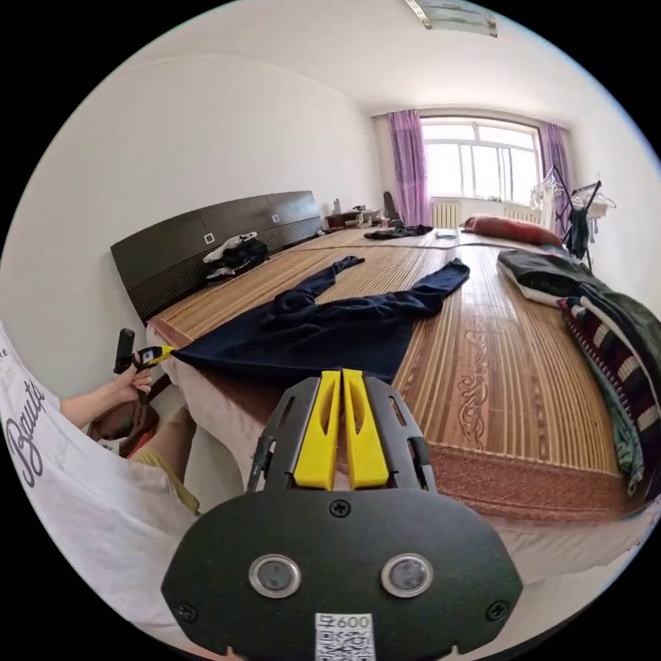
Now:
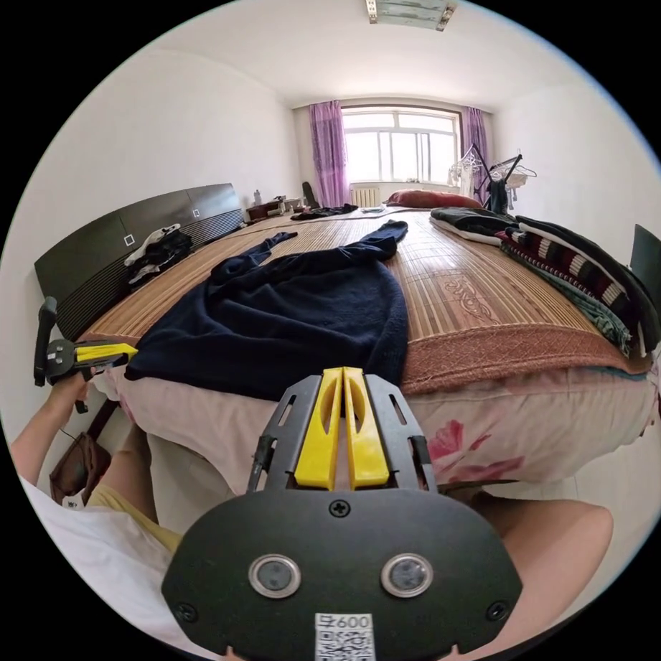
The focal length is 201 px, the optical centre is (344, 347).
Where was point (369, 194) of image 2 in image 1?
[451, 210]
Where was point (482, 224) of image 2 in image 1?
[548, 280]
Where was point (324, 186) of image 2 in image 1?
[405, 198]
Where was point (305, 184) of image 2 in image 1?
[386, 194]
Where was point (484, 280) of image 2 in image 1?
[506, 380]
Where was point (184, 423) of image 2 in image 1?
[225, 433]
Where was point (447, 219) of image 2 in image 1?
[512, 268]
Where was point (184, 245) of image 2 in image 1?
[260, 252]
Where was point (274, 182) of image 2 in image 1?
[354, 191]
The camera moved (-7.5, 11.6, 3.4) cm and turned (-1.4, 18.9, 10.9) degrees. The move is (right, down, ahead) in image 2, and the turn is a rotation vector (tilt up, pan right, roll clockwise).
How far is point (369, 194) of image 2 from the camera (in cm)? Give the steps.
Same point in image 1: (451, 210)
Lens distortion: too large to triangulate
Depth by eye ≈ 365.8 cm
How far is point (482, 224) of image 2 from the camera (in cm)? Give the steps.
Same point in image 1: (548, 280)
Lens distortion: too large to triangulate
Depth by eye ≈ 51.7 cm
